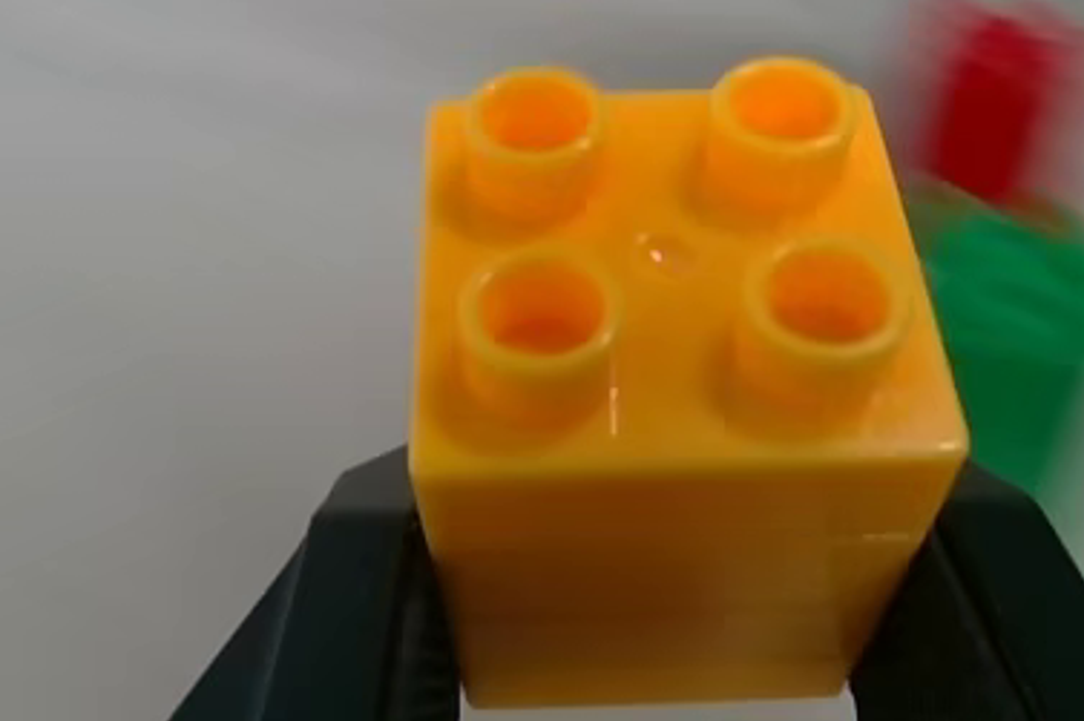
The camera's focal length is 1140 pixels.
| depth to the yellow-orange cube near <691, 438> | 7 cm |
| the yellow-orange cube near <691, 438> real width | 3 cm |
